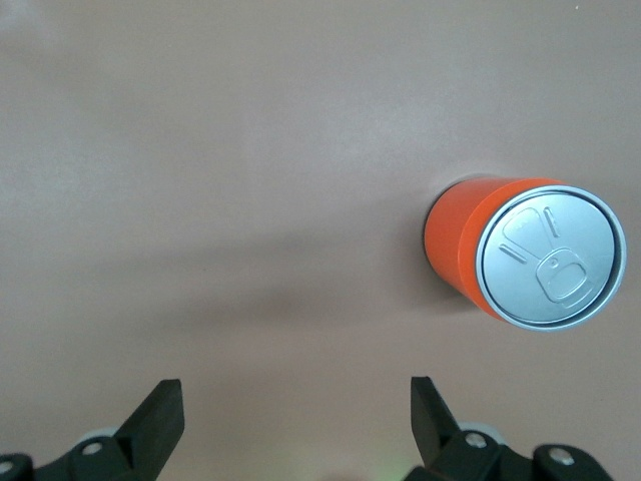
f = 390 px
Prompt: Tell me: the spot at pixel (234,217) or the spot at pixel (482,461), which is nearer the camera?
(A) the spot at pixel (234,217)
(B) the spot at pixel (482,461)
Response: (B) the spot at pixel (482,461)

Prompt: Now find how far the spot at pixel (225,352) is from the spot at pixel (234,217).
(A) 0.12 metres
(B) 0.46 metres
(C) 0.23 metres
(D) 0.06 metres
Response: (C) 0.23 metres

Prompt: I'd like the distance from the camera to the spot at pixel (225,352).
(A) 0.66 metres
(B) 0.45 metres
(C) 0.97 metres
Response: (A) 0.66 metres

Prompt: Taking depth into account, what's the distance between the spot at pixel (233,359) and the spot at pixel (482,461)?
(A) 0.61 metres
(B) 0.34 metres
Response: (A) 0.61 metres

